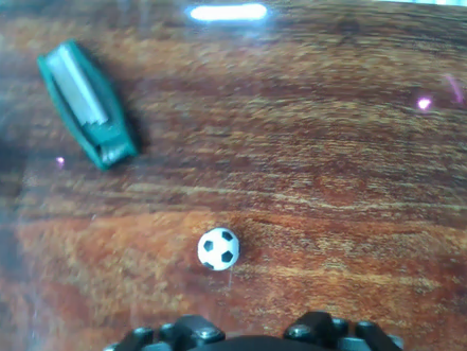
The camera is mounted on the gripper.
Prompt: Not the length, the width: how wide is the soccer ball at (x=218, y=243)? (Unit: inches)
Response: 1.3 inches

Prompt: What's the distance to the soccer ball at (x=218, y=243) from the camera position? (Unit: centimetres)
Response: 38.9 centimetres

